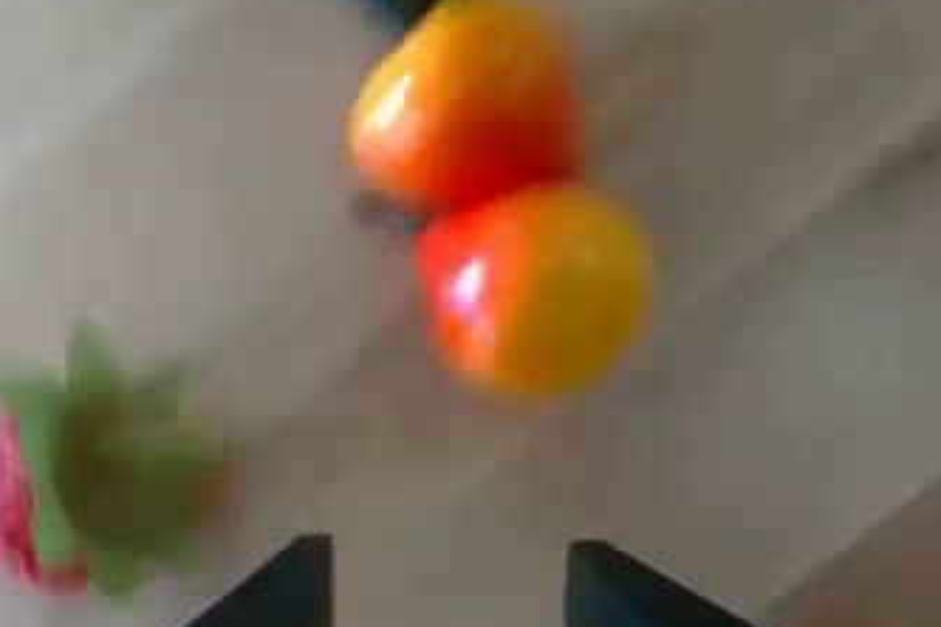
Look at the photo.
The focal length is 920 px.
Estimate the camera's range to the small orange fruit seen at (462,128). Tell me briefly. I'd say 12.7 cm.
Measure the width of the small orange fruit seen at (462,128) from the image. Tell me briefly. My estimate is 3.3 cm.
